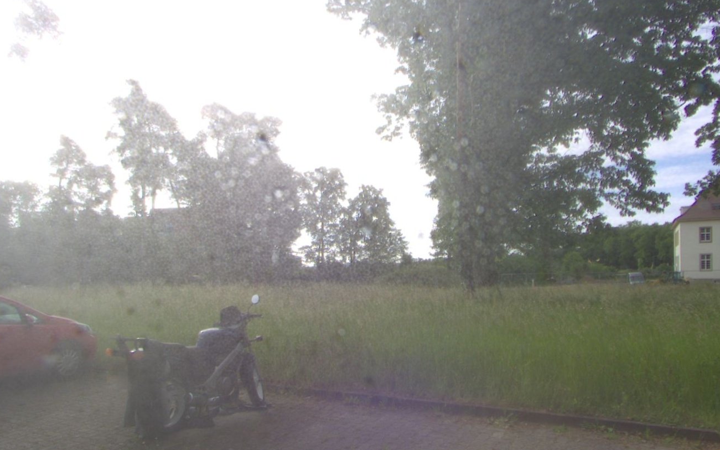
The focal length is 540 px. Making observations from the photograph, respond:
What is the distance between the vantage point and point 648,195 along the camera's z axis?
25.7 metres

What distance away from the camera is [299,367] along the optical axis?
24.3 feet

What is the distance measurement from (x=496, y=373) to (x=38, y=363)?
646 centimetres

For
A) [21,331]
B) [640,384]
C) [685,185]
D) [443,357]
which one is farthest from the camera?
[685,185]

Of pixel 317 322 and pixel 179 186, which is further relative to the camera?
pixel 179 186

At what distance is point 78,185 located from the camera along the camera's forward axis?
76234mm

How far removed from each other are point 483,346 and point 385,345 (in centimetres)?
127

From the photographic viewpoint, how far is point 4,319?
751cm

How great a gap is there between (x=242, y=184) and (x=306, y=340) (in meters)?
56.3

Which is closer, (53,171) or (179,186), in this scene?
(179,186)

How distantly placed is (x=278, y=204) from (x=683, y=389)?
52142 millimetres

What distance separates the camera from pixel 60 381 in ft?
25.8

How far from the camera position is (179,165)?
2693 inches

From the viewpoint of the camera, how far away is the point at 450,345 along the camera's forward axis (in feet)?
22.4

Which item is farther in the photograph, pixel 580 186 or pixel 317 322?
pixel 580 186

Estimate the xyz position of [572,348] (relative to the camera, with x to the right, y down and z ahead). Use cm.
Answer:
(252, 143, 656)

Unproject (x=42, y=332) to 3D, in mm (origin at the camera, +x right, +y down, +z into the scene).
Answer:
(-4719, 1527, 7682)

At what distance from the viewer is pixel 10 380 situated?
8006 mm

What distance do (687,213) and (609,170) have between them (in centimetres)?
6811

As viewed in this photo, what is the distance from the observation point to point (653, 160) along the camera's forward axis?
24.7m

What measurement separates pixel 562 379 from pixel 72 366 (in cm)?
703

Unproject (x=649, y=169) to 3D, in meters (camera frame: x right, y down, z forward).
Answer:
(12.32, -2.24, 24.49)

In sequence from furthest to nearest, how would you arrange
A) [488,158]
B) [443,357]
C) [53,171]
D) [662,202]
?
[53,171] > [662,202] > [488,158] > [443,357]
